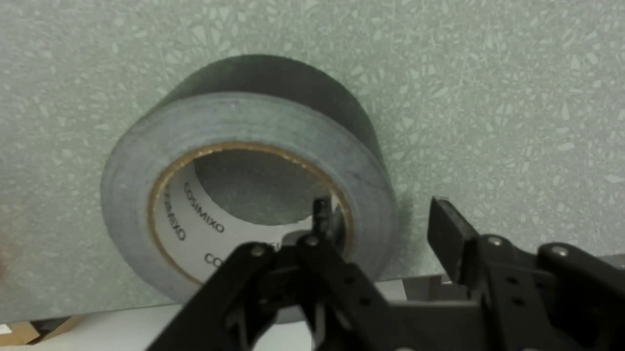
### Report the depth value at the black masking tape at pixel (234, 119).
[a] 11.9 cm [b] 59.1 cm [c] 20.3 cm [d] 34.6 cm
a

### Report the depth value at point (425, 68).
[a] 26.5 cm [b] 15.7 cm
b

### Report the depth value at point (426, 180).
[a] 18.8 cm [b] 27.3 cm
a

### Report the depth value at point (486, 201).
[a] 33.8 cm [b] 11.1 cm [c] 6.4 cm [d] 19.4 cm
d

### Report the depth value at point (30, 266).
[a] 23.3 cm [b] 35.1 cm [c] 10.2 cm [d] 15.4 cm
a

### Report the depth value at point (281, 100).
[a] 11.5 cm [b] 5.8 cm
a

